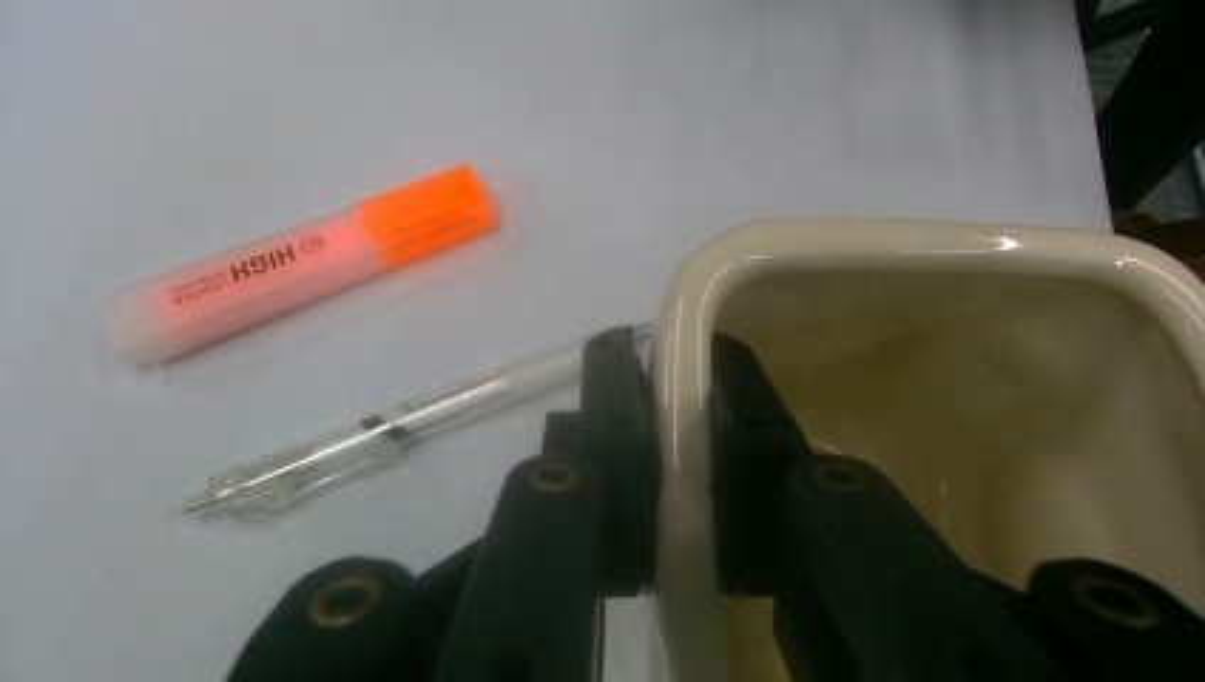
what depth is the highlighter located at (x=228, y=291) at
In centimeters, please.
18
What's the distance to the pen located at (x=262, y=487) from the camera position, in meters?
0.17
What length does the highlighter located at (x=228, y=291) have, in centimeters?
12
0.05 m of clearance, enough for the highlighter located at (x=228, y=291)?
Yes.
